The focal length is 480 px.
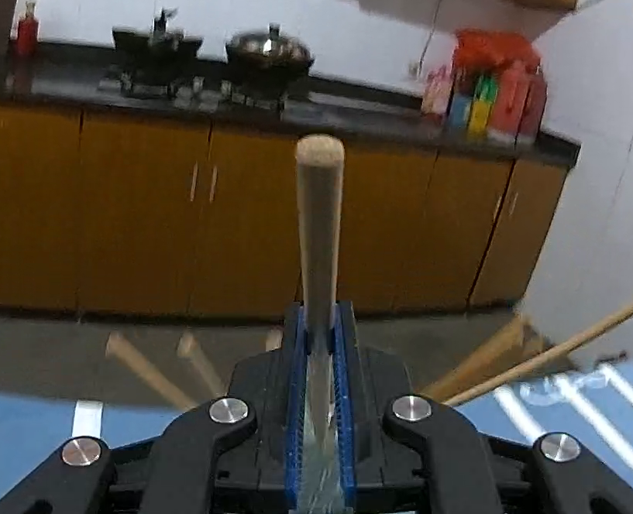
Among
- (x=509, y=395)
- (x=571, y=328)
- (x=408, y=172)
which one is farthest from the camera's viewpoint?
(x=571, y=328)

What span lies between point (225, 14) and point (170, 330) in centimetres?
120.5

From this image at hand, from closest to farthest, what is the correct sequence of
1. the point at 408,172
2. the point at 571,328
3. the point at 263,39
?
the point at 263,39, the point at 408,172, the point at 571,328

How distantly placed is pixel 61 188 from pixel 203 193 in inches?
16.97

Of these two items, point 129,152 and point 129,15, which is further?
point 129,15

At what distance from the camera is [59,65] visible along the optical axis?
1435 millimetres

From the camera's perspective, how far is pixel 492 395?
24.16 inches

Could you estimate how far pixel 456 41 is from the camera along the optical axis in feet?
6.691

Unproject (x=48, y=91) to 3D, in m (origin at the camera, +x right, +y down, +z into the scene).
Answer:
(-0.751, -0.437, 1.122)

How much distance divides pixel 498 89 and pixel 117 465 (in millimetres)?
2161

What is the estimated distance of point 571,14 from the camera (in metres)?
1.800

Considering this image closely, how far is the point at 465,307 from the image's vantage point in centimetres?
212.5

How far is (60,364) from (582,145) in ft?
7.156

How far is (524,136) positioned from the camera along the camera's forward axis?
1994 mm

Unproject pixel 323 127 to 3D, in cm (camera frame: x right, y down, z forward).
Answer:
(2.1, -39.6, 142.7)

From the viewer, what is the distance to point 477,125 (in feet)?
6.610

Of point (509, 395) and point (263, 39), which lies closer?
point (509, 395)

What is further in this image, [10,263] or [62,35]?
[62,35]

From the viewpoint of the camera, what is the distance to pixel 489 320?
6.894 feet

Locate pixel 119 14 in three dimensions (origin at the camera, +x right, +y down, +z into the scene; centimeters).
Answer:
(-75.0, -89.1, 152.1)

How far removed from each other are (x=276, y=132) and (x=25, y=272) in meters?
0.915

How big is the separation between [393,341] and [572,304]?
0.848m

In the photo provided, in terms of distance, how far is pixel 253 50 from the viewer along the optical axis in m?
1.459
